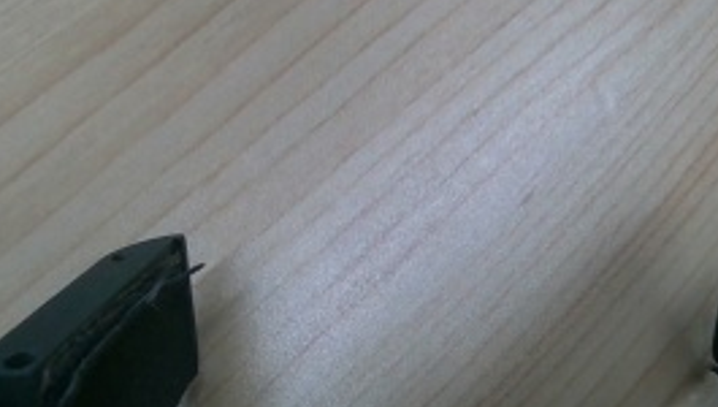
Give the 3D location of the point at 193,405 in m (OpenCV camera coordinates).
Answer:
(-0.028, 0.035, 0.102)

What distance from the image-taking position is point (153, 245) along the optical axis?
0.085 metres

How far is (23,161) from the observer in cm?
11.8

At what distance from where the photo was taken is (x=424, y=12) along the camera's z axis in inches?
4.85

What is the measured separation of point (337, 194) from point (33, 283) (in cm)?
5.8

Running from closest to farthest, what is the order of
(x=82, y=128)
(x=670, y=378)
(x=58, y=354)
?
(x=58, y=354)
(x=670, y=378)
(x=82, y=128)

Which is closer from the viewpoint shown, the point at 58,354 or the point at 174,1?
the point at 58,354

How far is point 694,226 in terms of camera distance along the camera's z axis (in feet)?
0.347

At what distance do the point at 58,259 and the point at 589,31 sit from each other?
0.371 feet

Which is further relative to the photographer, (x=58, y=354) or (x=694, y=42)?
(x=694, y=42)

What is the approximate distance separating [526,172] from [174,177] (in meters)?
0.067

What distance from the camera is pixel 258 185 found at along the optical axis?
0.114m

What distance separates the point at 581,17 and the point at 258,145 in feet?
0.233

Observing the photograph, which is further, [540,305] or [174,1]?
[174,1]

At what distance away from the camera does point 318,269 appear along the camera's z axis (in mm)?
108

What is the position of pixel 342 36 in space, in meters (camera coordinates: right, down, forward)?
(-0.003, -0.034, 0.122)

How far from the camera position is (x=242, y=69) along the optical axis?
12.1 centimetres

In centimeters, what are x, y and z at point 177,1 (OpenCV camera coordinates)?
(-3.8, -4.2, 12.7)

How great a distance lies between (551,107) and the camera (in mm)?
115

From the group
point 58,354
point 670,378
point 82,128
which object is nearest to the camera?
point 58,354

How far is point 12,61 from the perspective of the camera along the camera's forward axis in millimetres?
125

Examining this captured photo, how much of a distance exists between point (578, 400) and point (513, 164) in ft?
0.146

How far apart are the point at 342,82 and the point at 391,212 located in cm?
2.9
